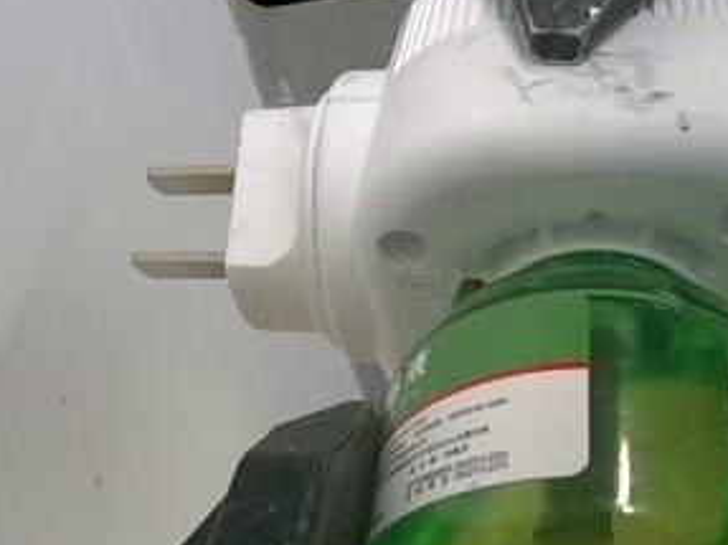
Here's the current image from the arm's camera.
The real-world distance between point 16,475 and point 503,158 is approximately 0.290 m.
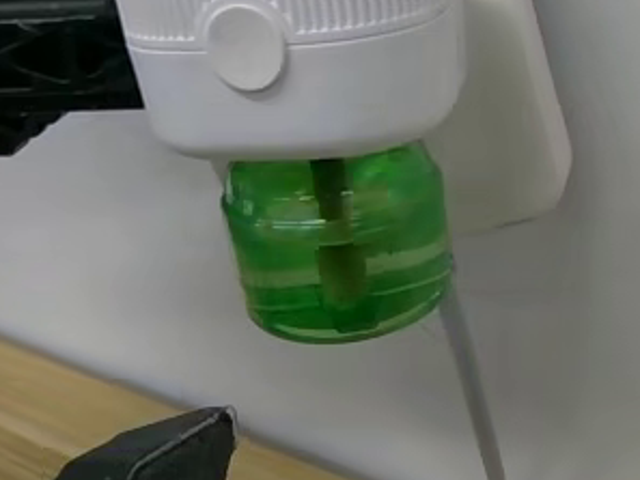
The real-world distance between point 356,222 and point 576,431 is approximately 0.216 m.
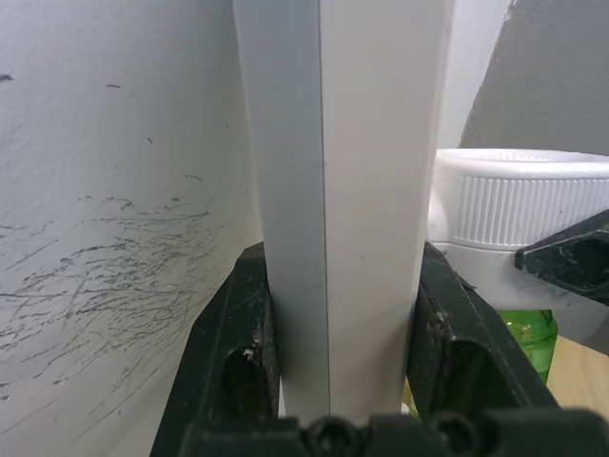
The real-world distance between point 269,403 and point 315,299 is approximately 0.020 m.
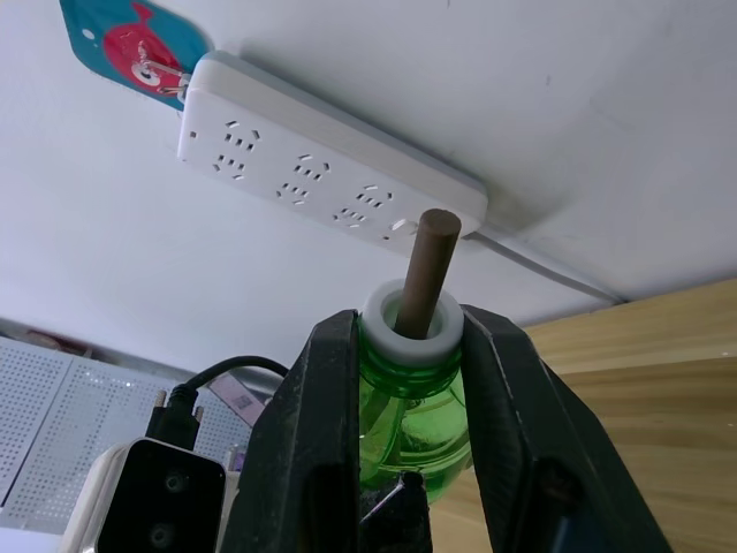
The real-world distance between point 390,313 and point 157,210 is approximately 0.346 m.
